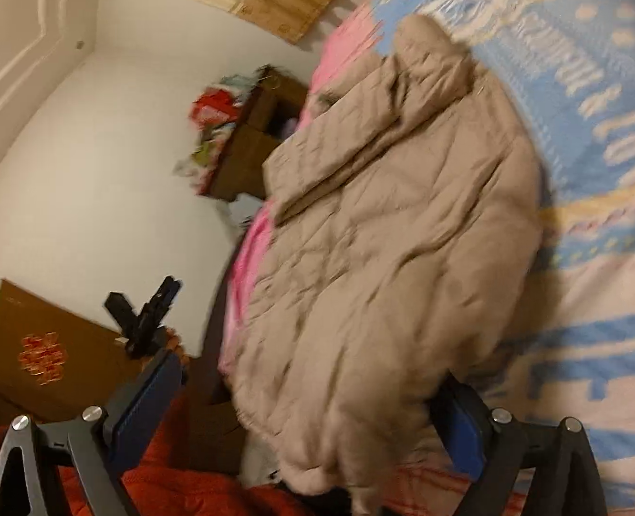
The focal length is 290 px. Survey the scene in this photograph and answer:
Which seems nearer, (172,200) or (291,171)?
(291,171)

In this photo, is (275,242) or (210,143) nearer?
(275,242)

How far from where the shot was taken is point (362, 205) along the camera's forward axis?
32.3 centimetres

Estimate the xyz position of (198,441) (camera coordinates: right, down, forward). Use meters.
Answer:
(-0.737, 1.169, 1.484)

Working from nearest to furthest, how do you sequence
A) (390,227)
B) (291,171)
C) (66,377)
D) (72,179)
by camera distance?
(390,227), (291,171), (66,377), (72,179)

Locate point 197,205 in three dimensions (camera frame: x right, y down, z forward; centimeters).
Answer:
(-88.1, -39.8, 201.4)

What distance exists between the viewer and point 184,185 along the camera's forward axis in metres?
1.995

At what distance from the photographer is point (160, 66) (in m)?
2.057

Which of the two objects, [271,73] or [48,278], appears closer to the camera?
[48,278]

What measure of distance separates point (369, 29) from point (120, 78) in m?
2.434

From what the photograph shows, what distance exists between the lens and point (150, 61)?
1.999 metres

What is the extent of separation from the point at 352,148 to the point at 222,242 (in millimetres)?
1858

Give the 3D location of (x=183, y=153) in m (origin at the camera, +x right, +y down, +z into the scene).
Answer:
(-1.040, -0.839, 2.042)

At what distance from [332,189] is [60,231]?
2034mm

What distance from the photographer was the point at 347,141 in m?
0.368

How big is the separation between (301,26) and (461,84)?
2.096 metres

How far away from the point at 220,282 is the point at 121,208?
124.1cm

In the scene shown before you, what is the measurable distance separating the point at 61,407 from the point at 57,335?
457 mm

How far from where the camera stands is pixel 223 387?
27.01 inches

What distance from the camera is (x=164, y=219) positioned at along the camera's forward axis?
1.854 metres

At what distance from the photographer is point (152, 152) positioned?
1.903m

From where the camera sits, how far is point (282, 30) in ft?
5.556

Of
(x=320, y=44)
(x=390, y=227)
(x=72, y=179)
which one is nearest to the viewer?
(x=390, y=227)
